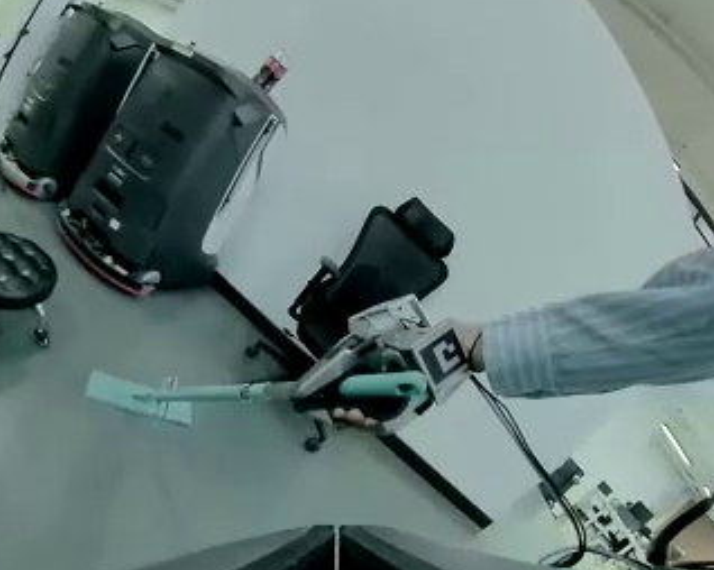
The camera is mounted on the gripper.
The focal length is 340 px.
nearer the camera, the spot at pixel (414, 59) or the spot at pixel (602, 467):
the spot at pixel (414, 59)
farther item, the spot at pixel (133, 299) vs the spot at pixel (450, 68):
the spot at pixel (450, 68)
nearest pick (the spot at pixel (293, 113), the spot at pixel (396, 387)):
the spot at pixel (396, 387)
